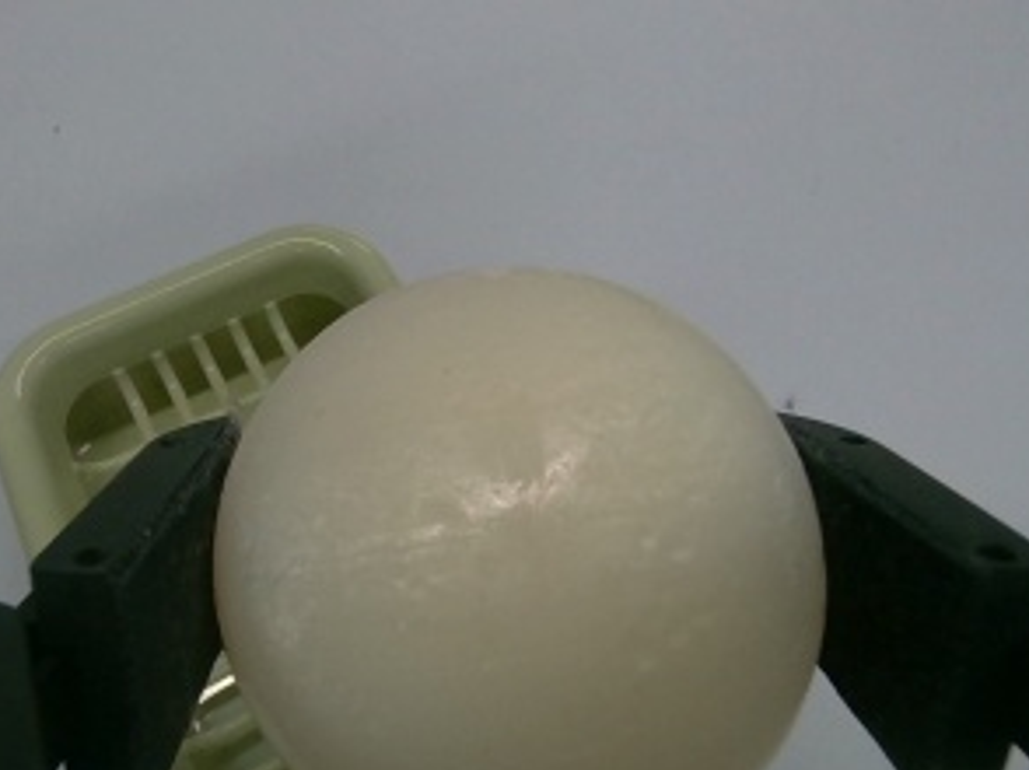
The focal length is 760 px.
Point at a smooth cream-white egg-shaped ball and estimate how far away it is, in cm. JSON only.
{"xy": [523, 568], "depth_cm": 6.8}
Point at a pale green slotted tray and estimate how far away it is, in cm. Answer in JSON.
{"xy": [159, 358], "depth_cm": 16.3}
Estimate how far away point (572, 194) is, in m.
0.210
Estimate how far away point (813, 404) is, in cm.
18.6
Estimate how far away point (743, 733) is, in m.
0.071
